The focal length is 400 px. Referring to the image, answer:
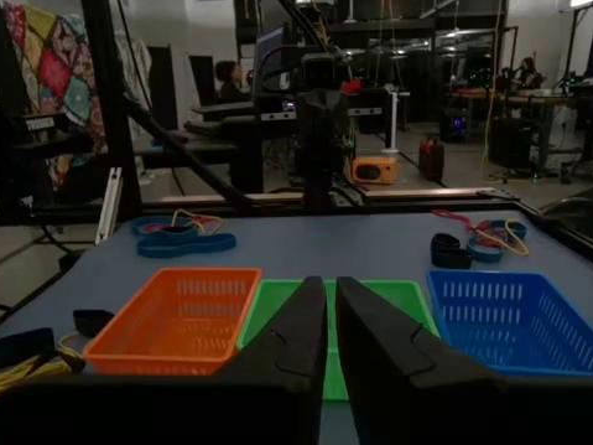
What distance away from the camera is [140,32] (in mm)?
5449

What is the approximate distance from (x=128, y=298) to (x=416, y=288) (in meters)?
0.340

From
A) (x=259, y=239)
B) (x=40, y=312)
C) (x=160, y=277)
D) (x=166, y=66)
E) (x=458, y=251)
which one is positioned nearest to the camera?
(x=160, y=277)

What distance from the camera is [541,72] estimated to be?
4886 mm

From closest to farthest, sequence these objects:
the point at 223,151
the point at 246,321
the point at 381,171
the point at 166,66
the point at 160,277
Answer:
1. the point at 246,321
2. the point at 160,277
3. the point at 223,151
4. the point at 381,171
5. the point at 166,66

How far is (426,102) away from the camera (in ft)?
17.341

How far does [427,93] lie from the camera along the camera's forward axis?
524.8 cm

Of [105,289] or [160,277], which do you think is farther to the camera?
[105,289]

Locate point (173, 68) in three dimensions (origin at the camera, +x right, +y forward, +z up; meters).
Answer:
(-1.735, 5.686, 2.169)

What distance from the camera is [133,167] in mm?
747

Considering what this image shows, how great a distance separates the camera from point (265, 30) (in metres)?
1.581

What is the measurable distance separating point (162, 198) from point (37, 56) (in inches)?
133.18

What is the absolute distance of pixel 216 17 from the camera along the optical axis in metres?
5.084

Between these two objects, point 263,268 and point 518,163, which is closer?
point 263,268

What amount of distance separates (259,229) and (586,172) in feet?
16.128

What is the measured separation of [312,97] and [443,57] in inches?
206.01

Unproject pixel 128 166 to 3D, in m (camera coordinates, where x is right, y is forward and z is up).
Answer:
(-0.312, 0.743, 0.103)

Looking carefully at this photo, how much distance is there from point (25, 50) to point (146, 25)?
249.6 centimetres

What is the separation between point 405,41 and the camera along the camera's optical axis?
5158 millimetres

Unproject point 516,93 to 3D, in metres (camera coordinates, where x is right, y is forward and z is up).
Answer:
(2.595, 4.745, 1.517)

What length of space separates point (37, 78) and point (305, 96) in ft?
12.110

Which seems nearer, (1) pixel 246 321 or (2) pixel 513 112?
(1) pixel 246 321

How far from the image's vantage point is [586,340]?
0.306 metres
